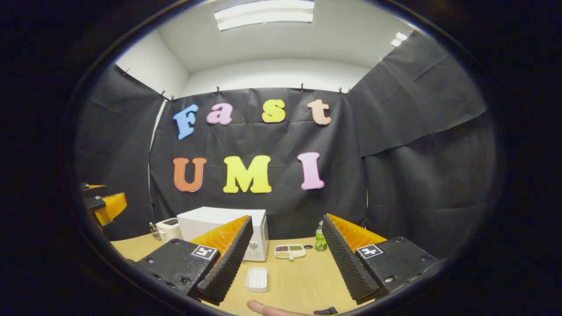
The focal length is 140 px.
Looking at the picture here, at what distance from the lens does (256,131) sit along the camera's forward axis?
3.490 feet

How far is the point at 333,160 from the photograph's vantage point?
1003 millimetres

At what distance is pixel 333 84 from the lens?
157.8 cm

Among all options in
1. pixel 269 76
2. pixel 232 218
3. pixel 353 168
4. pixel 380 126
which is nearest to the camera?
pixel 232 218

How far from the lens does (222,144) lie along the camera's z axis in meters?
1.035

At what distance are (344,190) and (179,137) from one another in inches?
57.25

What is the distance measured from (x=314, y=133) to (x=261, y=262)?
103.7cm

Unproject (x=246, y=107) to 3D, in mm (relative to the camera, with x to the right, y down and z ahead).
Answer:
(-311, -516, 1095)

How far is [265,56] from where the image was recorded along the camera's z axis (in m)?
1.673

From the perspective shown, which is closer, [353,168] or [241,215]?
[241,215]

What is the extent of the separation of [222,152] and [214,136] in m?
0.183

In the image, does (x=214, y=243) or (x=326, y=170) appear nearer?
(x=214, y=243)

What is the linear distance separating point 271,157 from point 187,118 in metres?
0.900

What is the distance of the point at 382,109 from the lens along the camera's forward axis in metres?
0.710

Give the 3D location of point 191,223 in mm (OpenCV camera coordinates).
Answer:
(-445, 346, 498)

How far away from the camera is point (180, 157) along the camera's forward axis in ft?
3.086

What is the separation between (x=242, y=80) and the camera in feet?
5.153

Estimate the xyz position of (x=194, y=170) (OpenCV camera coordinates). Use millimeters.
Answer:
(-707, 86, 946)

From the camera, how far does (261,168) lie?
1010 mm

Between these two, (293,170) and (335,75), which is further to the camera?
(335,75)

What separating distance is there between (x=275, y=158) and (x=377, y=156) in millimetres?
746

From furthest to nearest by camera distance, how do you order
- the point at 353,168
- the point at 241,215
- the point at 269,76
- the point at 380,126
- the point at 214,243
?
the point at 269,76
the point at 353,168
the point at 380,126
the point at 241,215
the point at 214,243

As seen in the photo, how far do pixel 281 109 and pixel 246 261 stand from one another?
3.987ft
